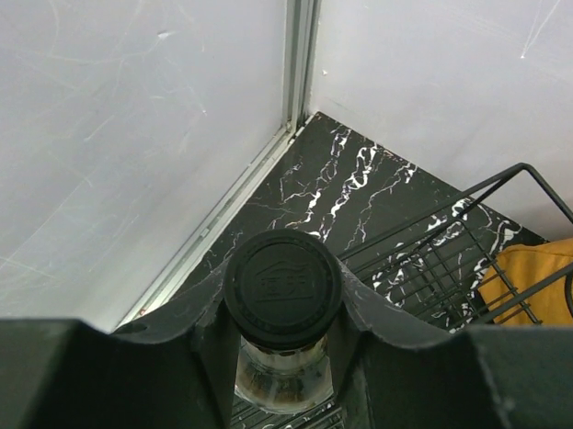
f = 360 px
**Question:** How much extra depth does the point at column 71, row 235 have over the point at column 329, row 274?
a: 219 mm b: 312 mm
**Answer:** a

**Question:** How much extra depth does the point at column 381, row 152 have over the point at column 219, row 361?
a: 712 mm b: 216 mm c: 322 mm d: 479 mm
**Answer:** d

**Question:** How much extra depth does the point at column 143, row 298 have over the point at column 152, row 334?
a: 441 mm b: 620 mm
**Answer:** a

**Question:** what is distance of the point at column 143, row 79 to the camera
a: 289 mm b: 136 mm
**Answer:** a

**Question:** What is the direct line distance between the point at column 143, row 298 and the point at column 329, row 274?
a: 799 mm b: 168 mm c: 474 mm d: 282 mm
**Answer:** c

